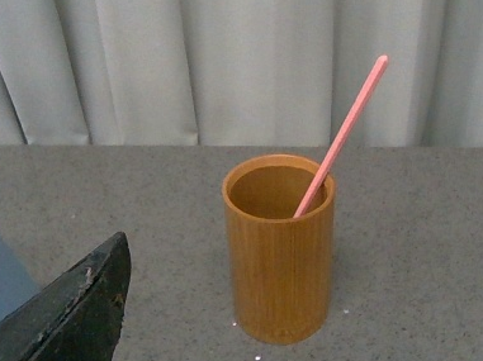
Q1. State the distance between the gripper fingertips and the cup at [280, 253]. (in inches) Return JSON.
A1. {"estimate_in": 10.0}

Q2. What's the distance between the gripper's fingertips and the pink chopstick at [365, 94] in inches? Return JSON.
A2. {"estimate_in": 10.6}

